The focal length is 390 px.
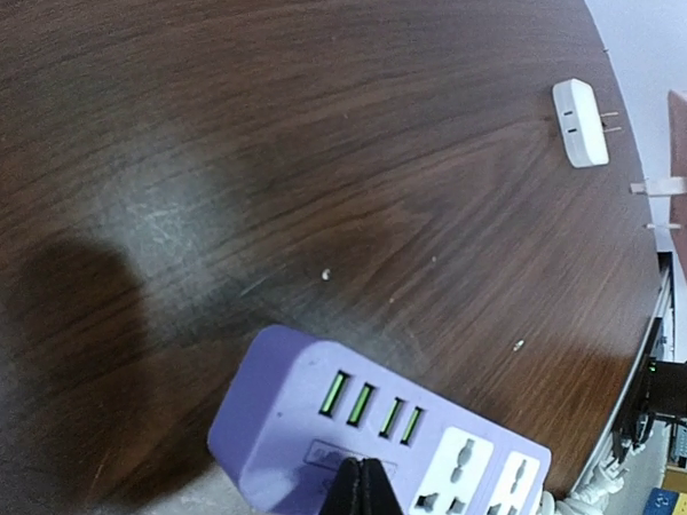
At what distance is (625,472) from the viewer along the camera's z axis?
0.850 feet

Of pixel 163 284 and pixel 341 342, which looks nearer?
pixel 163 284

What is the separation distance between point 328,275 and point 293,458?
0.062m

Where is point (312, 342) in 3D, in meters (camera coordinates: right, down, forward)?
(-0.008, 0.021, 0.092)

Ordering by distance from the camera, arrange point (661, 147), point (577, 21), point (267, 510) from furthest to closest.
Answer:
point (661, 147), point (577, 21), point (267, 510)

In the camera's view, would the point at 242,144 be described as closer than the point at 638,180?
Yes

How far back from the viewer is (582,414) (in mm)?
246

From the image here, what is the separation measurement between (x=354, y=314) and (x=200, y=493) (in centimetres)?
8.1

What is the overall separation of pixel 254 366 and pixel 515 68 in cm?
22.5

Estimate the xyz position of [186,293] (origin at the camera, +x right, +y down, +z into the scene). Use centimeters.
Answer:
(-4.5, 1.0, 10.4)

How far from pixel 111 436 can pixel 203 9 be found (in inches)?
5.39

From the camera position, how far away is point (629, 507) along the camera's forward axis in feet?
1.236

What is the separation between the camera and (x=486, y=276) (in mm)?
176

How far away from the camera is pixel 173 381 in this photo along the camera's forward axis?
0.329 ft

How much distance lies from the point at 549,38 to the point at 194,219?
297 mm

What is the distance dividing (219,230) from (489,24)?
20.3cm

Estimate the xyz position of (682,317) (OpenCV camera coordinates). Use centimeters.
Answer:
(55.3, 9.2, 45.3)

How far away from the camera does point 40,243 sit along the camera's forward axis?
0.269 ft

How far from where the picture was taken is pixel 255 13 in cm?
11.7

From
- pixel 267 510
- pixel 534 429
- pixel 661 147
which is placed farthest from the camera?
pixel 661 147

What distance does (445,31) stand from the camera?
17.2cm

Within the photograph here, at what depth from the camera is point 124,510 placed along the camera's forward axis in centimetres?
8.7

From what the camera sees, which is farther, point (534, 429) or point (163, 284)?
point (534, 429)
